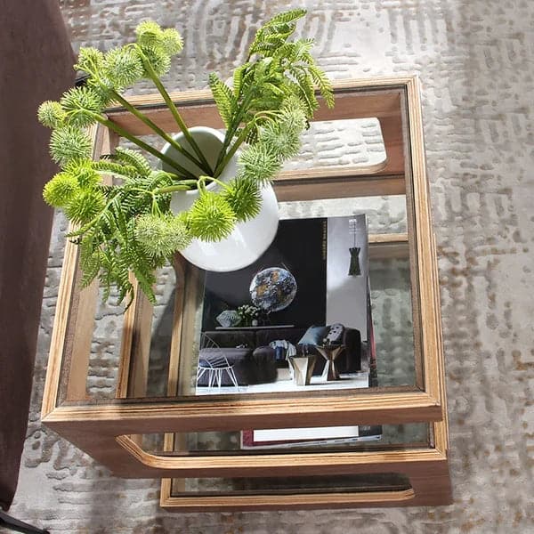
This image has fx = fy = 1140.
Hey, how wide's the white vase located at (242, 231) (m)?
0.13
